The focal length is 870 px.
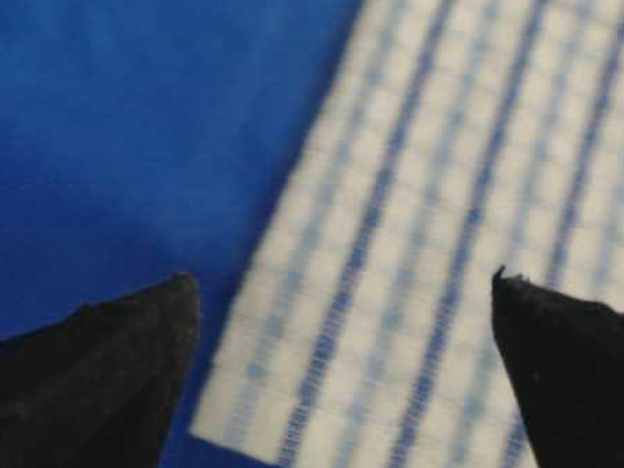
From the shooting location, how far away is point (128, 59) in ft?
0.82

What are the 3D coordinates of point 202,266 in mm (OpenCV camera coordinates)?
(-29, 9, 233)

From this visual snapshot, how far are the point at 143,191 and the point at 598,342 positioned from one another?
0.15m

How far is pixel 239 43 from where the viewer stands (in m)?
0.26

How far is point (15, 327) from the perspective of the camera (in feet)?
0.73

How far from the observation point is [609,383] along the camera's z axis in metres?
0.11

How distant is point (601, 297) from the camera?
24.8 centimetres

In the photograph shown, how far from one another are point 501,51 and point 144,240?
0.402ft

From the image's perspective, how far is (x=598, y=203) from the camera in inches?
10.14

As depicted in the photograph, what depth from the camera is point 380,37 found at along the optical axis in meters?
0.26

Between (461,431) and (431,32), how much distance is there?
11.9cm

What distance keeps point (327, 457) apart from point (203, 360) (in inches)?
1.60

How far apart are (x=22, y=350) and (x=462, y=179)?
17.2 cm

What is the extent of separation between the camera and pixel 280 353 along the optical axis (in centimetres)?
22.6

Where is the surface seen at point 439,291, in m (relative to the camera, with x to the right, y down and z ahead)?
(0.035, 0.016, 0.240)

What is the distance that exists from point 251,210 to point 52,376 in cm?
15.1

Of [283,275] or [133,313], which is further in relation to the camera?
[283,275]

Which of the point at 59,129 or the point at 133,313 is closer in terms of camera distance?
the point at 133,313

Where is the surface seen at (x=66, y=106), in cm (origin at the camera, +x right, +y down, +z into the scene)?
(-6.8, -3.5, 24.2)

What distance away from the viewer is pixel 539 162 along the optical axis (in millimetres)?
259
